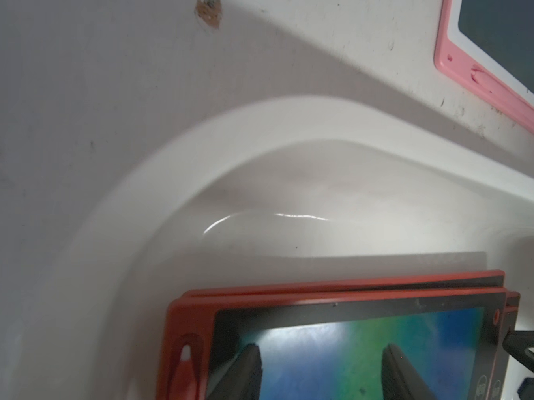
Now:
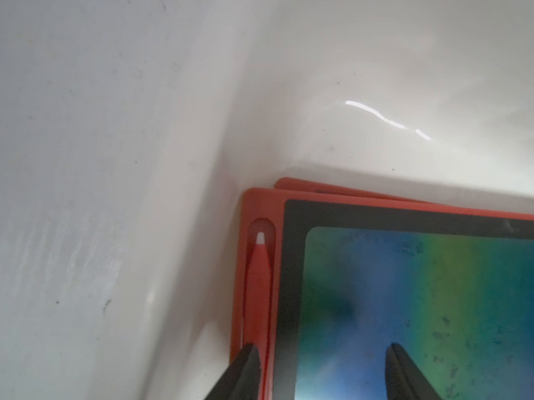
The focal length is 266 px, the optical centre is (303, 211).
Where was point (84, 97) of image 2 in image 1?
out of view
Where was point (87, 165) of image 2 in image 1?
out of view
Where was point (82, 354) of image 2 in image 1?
out of view
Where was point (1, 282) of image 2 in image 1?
out of view
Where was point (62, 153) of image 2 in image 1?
out of view
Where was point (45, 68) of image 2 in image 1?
out of view
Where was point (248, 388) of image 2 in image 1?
on the gripper
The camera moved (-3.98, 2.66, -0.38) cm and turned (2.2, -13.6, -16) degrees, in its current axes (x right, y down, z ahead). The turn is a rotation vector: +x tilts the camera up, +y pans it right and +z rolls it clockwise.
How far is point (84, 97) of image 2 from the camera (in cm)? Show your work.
In image 1: out of view, so can't triangulate
Depth ≈ 9.3 cm
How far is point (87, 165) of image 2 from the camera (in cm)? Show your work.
In image 1: out of view, so can't triangulate
Depth ≈ 9.6 cm
